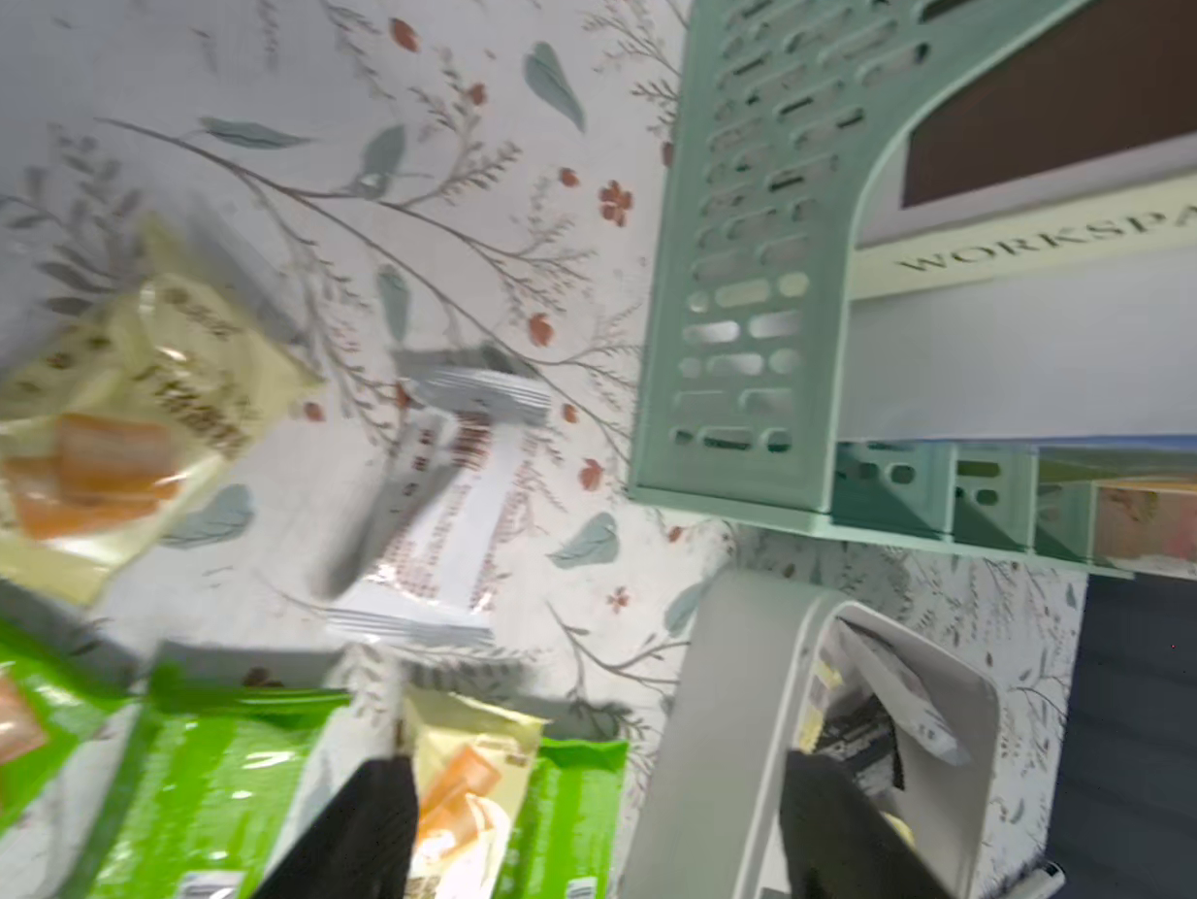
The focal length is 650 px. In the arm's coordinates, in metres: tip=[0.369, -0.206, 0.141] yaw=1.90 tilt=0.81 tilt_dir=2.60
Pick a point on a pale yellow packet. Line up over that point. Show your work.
Pale yellow packet: at (469, 746)
Where the gripper would land: (320, 610)
Gap right in the picture ≈ 0.040 m
Gap up in the picture ≈ -0.043 m
Picture right, in the arm's axes = (cos(yaw), sin(yaw)) = (cos(1.90), sin(1.90)) = (-0.323, 0.946)
Picture up, in the arm's axes = (-sin(yaw), cos(yaw)) = (-0.946, -0.323)
Move = gap right × picture right + gap up × picture up = 0.040 × (-0.323, 0.946) + (-0.043) × (-0.946, -0.323) = (0.028, 0.052) m
Goal = tip + move = (0.369, -0.206) + (0.028, 0.052) = (0.397, -0.154) m
Length of the move = √(0.028² + 0.052²) = 0.059 m
Already lined up (within 0.02 m)? 0.059 ≥ 0.02, so no
